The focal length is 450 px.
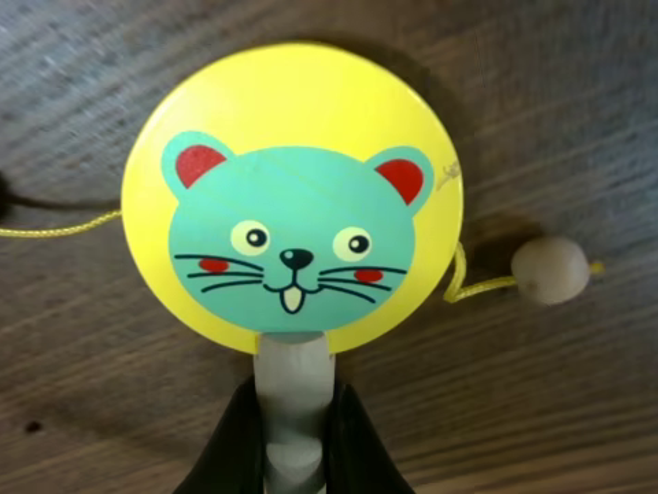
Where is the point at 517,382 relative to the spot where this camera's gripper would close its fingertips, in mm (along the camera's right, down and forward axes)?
(48, -5, 4)

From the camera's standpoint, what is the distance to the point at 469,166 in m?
0.075

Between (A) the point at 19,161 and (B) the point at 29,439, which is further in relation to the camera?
(B) the point at 29,439

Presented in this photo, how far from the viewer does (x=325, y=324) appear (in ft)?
0.275

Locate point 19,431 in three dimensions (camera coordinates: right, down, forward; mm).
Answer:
(-72, 43, 98)

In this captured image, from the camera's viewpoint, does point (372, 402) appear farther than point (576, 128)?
Yes

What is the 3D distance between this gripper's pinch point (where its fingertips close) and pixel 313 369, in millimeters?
17

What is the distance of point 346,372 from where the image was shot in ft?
0.312

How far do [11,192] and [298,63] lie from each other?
0.175ft

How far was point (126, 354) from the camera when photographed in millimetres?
89

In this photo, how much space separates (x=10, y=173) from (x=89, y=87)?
2.1cm

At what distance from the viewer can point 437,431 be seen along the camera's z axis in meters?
0.105

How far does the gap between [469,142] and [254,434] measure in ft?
0.191

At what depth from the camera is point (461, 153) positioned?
0.243ft

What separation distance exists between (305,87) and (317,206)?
0.061ft

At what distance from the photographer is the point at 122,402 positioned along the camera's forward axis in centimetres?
9.5

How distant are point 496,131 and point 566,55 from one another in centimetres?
1.4

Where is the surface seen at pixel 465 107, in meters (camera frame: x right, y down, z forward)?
(0.021, -0.022, 0.071)

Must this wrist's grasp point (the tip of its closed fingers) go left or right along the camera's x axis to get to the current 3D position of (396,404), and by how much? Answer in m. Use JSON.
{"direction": "right", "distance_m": 0.022}

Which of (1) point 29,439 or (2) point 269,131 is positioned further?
(1) point 29,439

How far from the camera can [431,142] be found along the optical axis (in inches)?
2.78

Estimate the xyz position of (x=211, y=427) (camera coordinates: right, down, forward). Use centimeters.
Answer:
(-2.7, 4.1, 10.0)

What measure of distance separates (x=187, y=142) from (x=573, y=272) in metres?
0.067

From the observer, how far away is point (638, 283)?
0.290 ft
